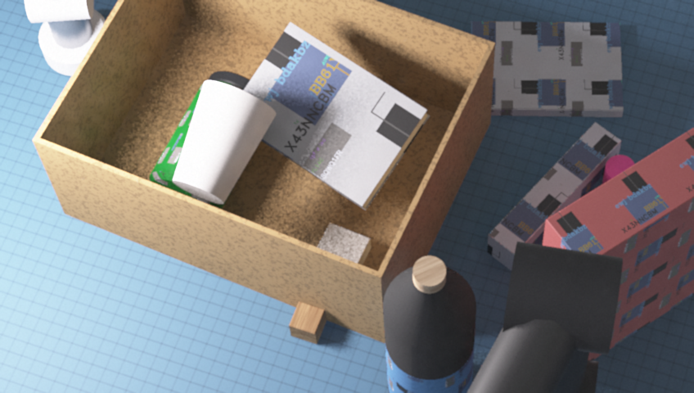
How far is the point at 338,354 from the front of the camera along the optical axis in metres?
1.788

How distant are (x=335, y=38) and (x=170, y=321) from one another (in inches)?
14.70

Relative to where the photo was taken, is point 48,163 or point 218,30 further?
point 218,30

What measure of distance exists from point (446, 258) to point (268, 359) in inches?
8.98

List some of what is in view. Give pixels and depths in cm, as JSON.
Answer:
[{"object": "box", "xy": [554, 192], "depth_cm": 181.6}]

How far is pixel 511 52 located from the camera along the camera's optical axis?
1937mm

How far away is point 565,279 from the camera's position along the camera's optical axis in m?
1.327

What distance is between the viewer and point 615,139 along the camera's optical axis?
1.843 meters

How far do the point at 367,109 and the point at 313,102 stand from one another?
0.059 metres

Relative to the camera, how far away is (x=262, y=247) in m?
1.709

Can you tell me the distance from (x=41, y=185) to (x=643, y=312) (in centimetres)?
69.7

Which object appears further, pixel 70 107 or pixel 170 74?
pixel 170 74

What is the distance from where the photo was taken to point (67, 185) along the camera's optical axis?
1.801 metres

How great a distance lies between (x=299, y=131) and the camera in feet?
5.852

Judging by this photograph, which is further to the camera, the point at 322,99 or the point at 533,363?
the point at 322,99

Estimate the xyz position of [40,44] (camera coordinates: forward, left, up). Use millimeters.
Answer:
(1954, 362, 180)

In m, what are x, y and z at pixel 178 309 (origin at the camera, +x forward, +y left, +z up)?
(1.821, 0.185, -0.124)

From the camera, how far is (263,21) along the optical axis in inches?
75.99
